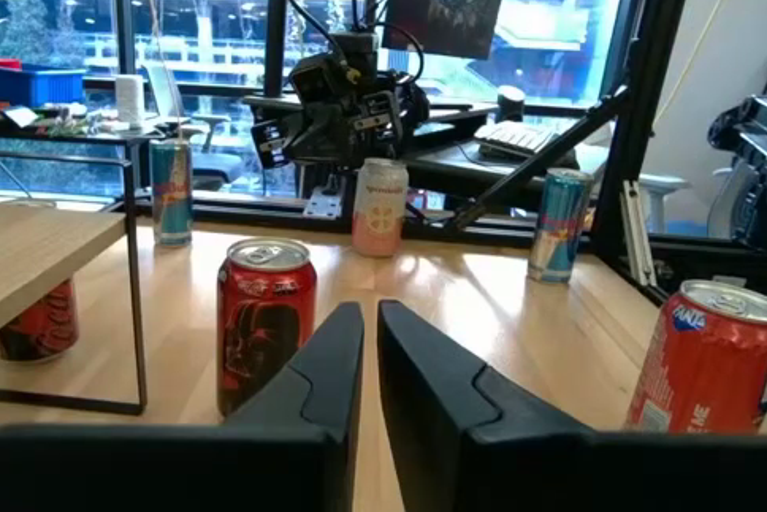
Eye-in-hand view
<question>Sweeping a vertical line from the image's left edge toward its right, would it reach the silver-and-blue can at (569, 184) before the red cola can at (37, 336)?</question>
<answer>no</answer>
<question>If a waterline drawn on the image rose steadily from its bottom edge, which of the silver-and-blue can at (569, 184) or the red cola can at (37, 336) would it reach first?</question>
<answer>the red cola can</answer>
